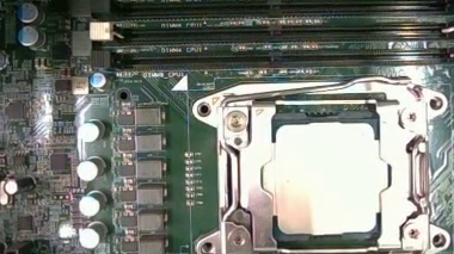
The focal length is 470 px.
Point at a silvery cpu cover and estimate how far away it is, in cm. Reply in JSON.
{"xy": [241, 168], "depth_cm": 18.5}
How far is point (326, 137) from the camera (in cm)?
18.3
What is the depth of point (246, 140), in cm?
18.6
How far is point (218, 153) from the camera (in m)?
0.187
